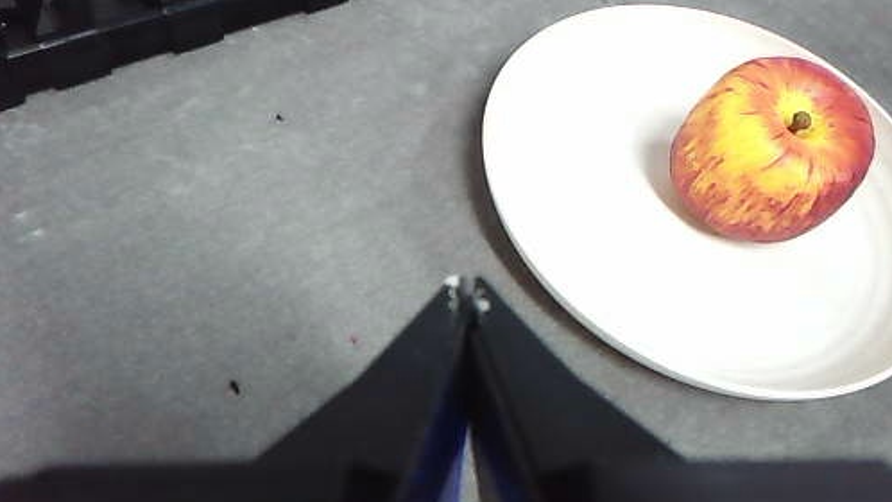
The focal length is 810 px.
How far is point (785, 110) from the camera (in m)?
0.310
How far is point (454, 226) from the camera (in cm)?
33.3
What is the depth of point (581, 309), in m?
0.301
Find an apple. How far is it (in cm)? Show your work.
Location: (772, 149)
Endpoints: (701, 221), (840, 81)
Apparent span = √((840 - 701)² + (221 - 81)²) = 197 px
Actual span ≈ 7.6 cm
Distance from the camera = focal length × actual span / apparent span = 810 × 7.6 / 197 = 31.2 cm
